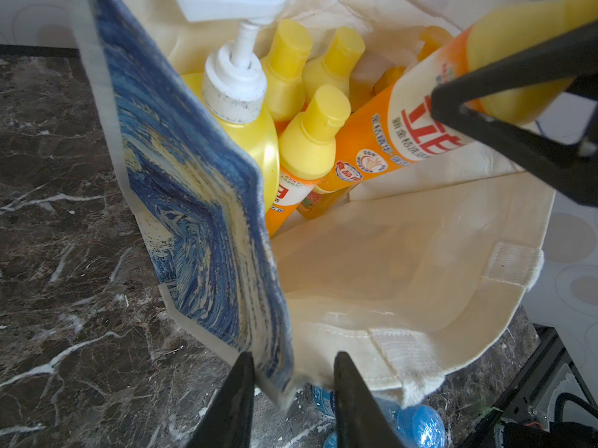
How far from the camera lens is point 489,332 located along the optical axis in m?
0.170

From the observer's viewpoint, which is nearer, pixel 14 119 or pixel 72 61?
pixel 14 119

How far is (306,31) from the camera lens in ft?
0.590

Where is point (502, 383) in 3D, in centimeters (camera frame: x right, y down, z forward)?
(38.3, 28.2, 48.1)

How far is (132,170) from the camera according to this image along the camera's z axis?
18.4 centimetres

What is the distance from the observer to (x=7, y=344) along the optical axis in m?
0.233

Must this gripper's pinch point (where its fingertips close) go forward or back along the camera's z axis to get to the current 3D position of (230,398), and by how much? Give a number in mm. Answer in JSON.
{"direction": "back", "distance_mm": 24}

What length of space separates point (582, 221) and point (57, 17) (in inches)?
37.95

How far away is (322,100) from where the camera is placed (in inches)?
6.62

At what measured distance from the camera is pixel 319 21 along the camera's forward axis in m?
0.209

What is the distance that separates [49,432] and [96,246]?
0.168 meters

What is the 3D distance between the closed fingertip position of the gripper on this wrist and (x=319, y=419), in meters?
0.299

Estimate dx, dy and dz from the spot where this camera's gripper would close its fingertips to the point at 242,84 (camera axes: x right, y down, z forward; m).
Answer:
(-0.027, -0.118, 0.034)

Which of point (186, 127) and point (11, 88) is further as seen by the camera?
point (11, 88)

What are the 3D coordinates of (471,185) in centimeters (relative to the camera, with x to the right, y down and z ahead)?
(19.1, -4.0, 28.3)

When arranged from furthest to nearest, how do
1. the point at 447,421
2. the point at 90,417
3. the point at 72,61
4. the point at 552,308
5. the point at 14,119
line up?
1. the point at 552,308
2. the point at 447,421
3. the point at 72,61
4. the point at 14,119
5. the point at 90,417

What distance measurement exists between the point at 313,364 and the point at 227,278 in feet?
0.189

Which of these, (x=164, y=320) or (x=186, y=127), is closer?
(x=186, y=127)

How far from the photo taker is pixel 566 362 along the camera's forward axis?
57.6 cm

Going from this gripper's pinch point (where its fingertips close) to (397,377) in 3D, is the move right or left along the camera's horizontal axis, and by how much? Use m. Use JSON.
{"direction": "right", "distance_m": 0.049}

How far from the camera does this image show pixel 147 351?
0.276 meters

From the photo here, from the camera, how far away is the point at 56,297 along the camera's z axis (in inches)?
10.20

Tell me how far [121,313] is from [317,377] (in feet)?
0.919

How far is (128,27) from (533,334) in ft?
2.631

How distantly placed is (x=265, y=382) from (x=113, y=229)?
0.304m

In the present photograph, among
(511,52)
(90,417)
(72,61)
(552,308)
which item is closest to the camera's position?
(511,52)

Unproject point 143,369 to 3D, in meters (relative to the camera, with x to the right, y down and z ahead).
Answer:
(-0.170, 0.149, 0.270)
